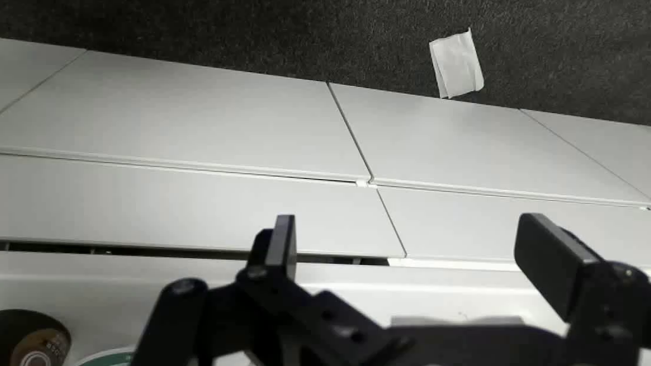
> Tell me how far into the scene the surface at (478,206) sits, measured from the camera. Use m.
0.663 m.
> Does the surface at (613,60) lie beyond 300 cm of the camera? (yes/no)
No.
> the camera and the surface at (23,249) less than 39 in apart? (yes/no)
Yes.
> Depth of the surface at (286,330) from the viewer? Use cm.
9.4 cm.
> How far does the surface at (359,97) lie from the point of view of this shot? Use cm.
106.5 cm.
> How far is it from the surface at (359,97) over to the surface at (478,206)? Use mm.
508 mm.
